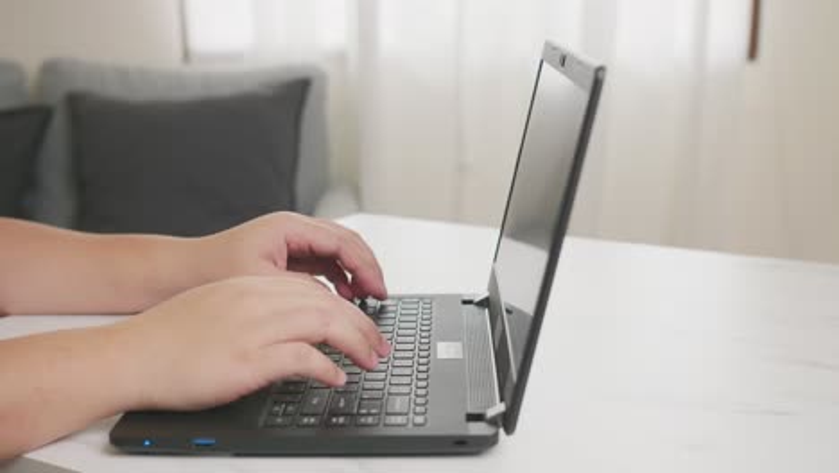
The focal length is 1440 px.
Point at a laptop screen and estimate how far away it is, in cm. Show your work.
Location: (542, 192)
Endpoints: (502, 386), (570, 56)
Span in pixels = sqrt((570 - 502)**2 + (386 - 56)**2) = 337 px
Physical span ~ 21.5 cm
Depth = focal length * physical span / span in pixels = 1440 * 21.5 / 337 = 91.9 cm
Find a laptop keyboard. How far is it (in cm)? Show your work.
Location: (368, 387)
Endpoints: (266, 427), (431, 332)
Span in pixels = sqrt((431 - 266)**2 + (427 - 332)**2) = 190 px
Physical span ~ 11.9 cm
Depth = focal length * physical span / span in pixels = 1440 * 11.9 / 190 = 90.2 cm
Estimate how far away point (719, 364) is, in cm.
98.2
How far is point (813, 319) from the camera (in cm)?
107.9
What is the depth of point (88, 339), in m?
0.891
